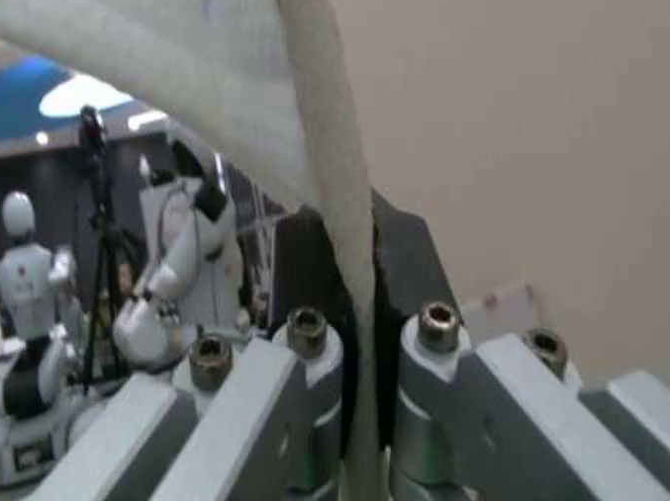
i need the depth for the spot at <417, 192>
(Unit: metres)

1.7 m.

From the spot at <417, 192>, how far is the spot at <533, 5>, in metres?

0.6 m.

Guess how far the spot at <533, 5> is from the lens. (Unit: metres)

1.2 m.

Compute the depth of the spot at <28, 272> in camera coordinates. (Unit: metres)

2.8 m.

From where the camera stands, is the spot at <554, 79> or the spot at <410, 156> closer?

The spot at <554, 79>.

From this vantage point, how far off is the spot at <560, 324>, in metres?

1.3 m.

